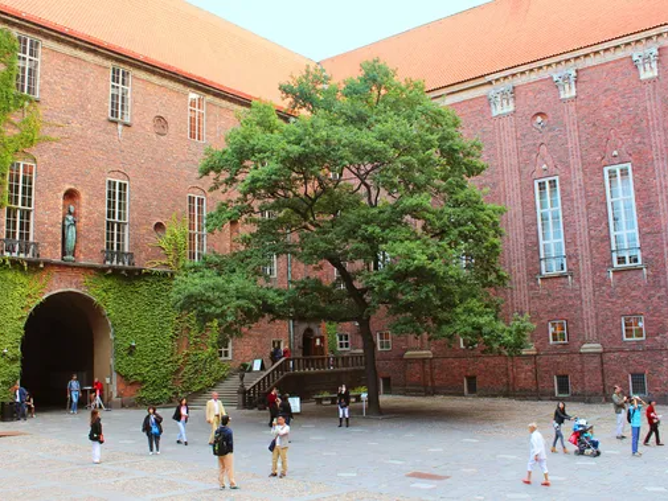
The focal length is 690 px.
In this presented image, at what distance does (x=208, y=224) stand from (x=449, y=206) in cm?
815

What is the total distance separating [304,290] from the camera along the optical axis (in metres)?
23.4

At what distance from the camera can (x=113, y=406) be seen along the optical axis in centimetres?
2644

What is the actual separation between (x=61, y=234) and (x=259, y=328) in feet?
35.4

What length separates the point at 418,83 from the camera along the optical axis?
23.6m

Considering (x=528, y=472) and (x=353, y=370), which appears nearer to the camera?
(x=528, y=472)

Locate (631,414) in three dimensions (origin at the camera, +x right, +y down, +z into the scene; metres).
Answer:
(6.69, 3.69, 15.47)

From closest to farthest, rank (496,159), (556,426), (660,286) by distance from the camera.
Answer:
(556,426), (660,286), (496,159)

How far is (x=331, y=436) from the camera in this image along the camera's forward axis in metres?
19.0

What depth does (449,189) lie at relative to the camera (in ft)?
75.4

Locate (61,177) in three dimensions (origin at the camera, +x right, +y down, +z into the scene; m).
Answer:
(-10.16, -2.71, 25.54)

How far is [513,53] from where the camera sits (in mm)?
32010

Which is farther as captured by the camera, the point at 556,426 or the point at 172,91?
the point at 172,91

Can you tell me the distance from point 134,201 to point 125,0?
11122 millimetres

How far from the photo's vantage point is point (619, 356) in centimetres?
2721

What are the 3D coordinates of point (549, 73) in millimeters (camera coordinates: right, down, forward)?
(9451, -7771, 30140)

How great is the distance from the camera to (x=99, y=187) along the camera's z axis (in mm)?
26768

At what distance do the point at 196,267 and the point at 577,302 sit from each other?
1572 centimetres

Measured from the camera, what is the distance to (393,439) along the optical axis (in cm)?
1832

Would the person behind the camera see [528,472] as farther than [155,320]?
No

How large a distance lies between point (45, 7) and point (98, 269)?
1065 cm

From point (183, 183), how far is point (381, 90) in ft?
32.9

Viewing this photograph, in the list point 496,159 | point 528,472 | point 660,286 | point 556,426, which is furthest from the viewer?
point 496,159
